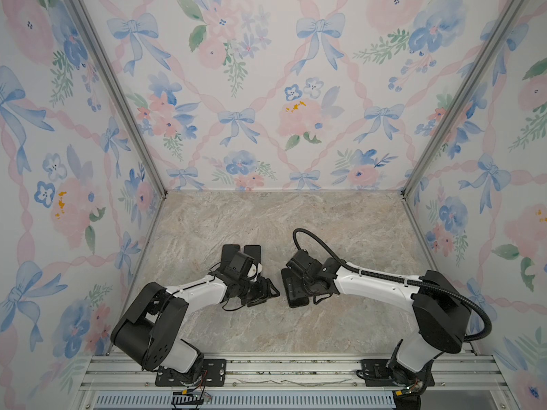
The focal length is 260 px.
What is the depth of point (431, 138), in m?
1.035
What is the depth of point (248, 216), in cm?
114.1
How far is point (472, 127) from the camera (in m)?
0.876
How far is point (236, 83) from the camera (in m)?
0.889
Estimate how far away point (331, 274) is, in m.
0.609
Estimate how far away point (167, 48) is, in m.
0.804
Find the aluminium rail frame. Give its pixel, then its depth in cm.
(251, 381), 74.5 cm
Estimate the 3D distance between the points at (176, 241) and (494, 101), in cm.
120.5
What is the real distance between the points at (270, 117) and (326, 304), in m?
0.721
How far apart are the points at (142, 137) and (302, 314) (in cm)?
91.9
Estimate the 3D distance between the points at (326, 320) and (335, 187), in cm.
65.7
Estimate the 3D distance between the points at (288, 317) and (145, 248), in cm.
66.5
